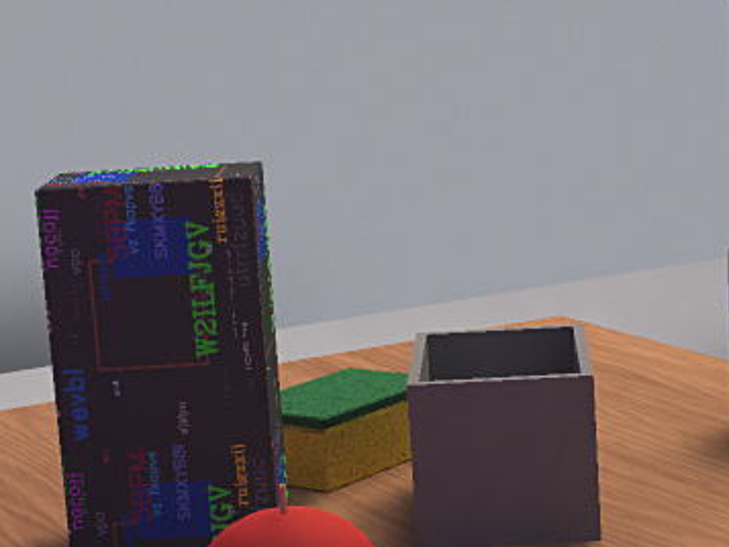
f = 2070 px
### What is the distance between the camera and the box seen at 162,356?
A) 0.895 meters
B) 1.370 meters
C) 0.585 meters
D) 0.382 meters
A

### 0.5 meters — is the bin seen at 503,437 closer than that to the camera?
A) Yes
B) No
B

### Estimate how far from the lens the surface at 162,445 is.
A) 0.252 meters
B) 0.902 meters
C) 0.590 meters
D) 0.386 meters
B

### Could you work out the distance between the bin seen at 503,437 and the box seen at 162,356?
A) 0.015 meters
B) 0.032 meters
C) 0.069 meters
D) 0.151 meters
D

